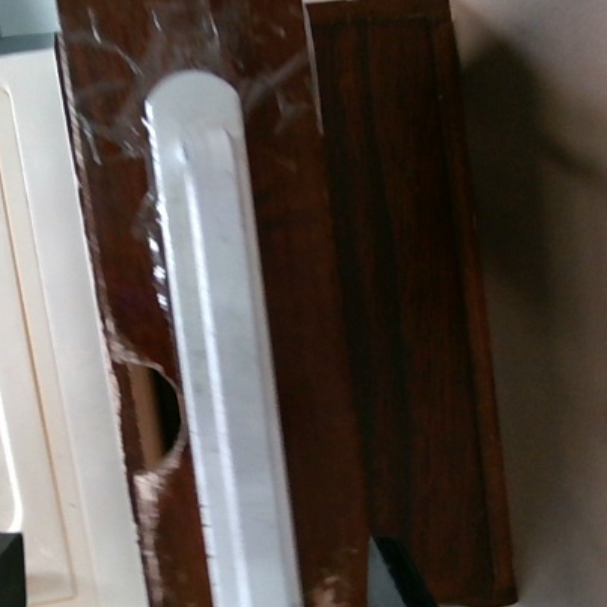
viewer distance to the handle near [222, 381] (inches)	6
